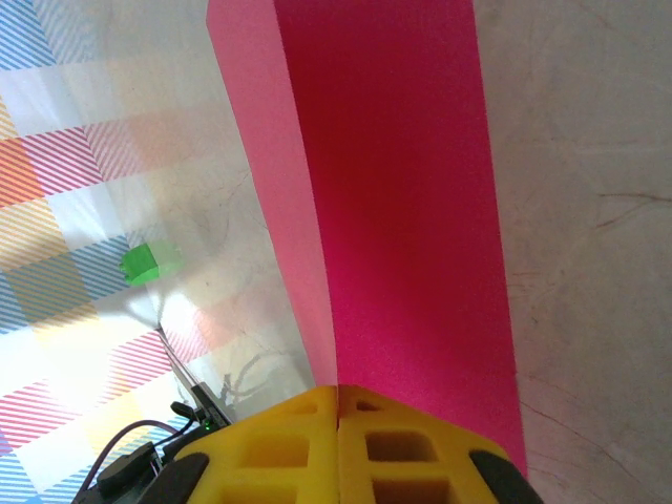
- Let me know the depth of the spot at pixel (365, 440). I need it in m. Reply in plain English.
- Its depth is about 0.068 m.
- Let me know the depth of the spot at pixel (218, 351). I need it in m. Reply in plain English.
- Its depth is about 0.341 m.
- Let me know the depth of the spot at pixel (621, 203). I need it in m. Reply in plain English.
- Its depth is about 0.061 m.
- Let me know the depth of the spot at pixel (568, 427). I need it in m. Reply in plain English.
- Its depth is about 0.084 m.
